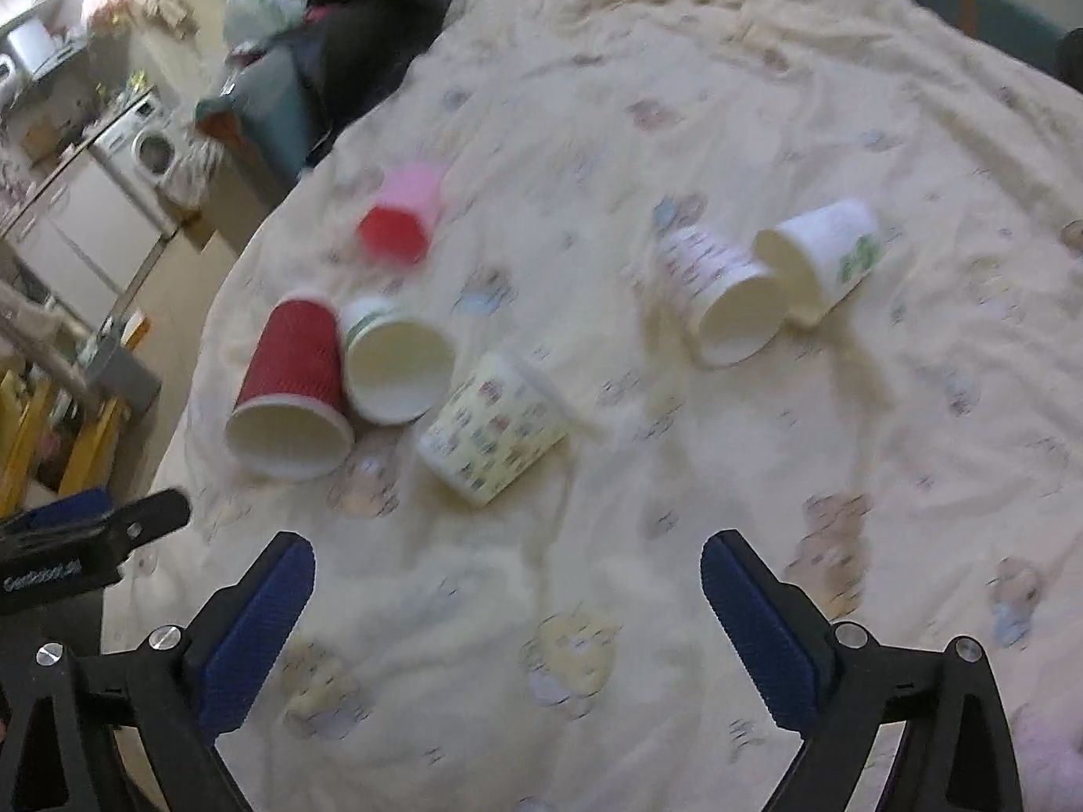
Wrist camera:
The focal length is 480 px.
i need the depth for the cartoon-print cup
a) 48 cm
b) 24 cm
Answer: b
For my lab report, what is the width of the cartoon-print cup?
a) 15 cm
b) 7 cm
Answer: b
